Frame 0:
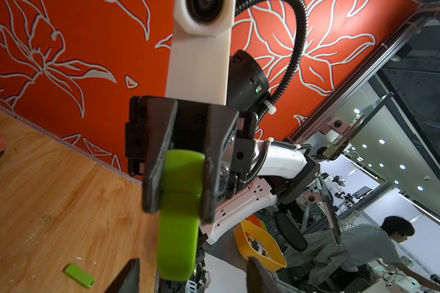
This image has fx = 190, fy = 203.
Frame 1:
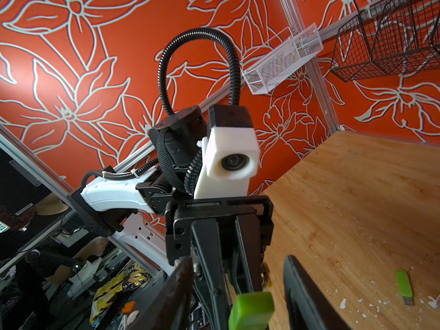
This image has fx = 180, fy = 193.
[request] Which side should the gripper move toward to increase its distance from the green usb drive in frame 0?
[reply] Right.
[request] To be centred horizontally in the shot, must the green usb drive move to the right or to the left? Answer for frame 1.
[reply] Left.
